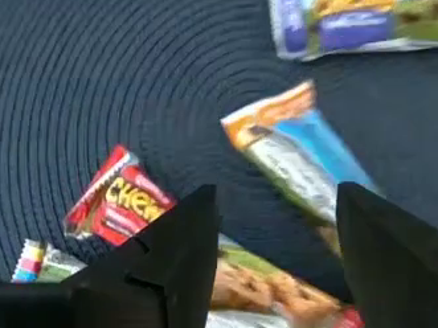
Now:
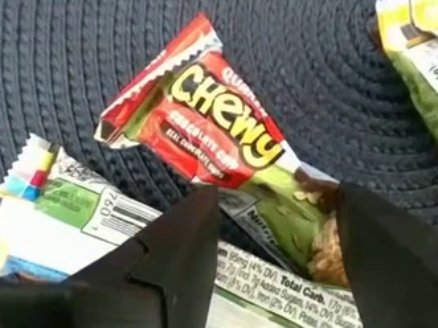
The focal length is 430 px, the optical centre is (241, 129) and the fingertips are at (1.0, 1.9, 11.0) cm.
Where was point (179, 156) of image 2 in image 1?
[116, 236]
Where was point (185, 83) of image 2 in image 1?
[113, 190]
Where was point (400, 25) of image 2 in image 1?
[248, 127]
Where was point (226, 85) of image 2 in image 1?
[139, 186]
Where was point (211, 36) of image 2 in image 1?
[128, 161]
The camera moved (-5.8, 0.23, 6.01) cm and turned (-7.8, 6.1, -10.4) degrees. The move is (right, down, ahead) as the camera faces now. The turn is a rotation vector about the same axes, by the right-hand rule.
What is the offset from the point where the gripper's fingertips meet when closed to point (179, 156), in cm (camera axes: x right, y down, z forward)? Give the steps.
In image 1: (116, 236)
Lens distortion: small
With the camera's turn undone = (116, 236) rotated by (7.8, -6.1, 10.4) degrees = (55, 150)
Parallax in x = 55 - 179 = -124 px
Pixels from centre = 55 - 241 = -186 px
Depth = (focal length * move right - pixels from centre * move ahead) / parallax = (430 * (-5.8) - (-186) * 6.01) / (-124) = (-2494 - (-1117.86)) / (-124) = -1376.14 / (-124) = 11.1 cm
Right of the camera = (x - centre x) * depth / focal length = (179 - 241) * 11.1 / 430 = -1.6 cm
Down from the camera = (y - centre y) * depth / focal length = (156 - 129) * 11.1 / 430 = 0.7 cm
From the fingertips = (right, down, depth) - fingertips = (-1.6, 0.7, 11.1) - (1.0, 1.9, 11.0) = (-2.6, -1.2, 0.1) cm
Would the fingertips close on that exact spot? maybe
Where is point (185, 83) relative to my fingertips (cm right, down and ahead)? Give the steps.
In image 1: (113, 190)
Lens distortion: small
With the camera's turn undone = (113, 190) rotated by (7.8, -6.1, 10.4) degrees = (59, 103)
Parallax in x = 59 - 185 = -126 px
Pixels from centre = 59 - 241 = -182 px
Depth = (focal length * move right - pixels from centre * move ahead) / parallax = (430 * (-5.8) - (-182) * 6.01) / (-126) = (-2494 - (-1093.82)) / (-126) = -1400.18 / (-126) = 11.1 cm
Right of the camera = (x - centre x) * depth / focal length = (185 - 241) * 11.1 / 430 = -1.4 cm
Down from the camera = (y - centre y) * depth / focal length = (83 - 129) * 11.1 / 430 = -1.2 cm
From the fingertips = (right, down, depth) - fingertips = (-1.4, -1.2, 11.1) - (1.0, 1.9, 11.0) = (-2.4, -3.1, 0.1) cm
Would the fingertips close on that exact spot? no
